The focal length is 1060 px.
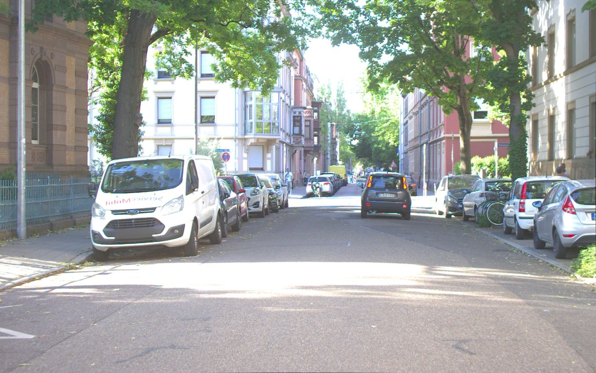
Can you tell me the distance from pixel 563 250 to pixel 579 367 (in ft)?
44.3

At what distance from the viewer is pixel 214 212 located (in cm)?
2144

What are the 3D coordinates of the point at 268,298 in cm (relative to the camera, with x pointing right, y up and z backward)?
(-33, -138, -1282)

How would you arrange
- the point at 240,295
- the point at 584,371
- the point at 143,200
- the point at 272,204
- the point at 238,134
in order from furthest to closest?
the point at 238,134
the point at 272,204
the point at 143,200
the point at 240,295
the point at 584,371

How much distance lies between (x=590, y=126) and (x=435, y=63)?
33.3ft

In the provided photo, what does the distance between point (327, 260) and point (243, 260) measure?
5.05 ft

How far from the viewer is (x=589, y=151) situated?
117 ft

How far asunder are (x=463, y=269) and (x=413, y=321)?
644 cm

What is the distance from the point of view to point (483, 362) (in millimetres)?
8545

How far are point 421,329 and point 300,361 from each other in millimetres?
2313

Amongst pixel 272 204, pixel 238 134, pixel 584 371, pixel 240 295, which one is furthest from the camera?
pixel 238 134

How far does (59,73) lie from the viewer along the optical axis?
130 ft

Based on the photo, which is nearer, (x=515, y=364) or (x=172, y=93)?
(x=515, y=364)

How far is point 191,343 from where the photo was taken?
9.39m

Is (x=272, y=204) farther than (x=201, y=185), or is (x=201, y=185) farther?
(x=272, y=204)

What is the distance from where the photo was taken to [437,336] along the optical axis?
9837 millimetres

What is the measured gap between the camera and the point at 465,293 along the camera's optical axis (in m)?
13.5

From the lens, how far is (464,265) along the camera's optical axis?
1770 centimetres

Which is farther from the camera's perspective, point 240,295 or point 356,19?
point 356,19

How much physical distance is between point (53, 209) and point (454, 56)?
20.9 m

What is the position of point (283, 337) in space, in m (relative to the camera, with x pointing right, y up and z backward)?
(-0.11, -1.41, -9.81)

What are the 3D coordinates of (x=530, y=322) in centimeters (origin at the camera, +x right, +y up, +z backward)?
(243, -143, -1103)

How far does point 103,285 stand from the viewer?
15050mm
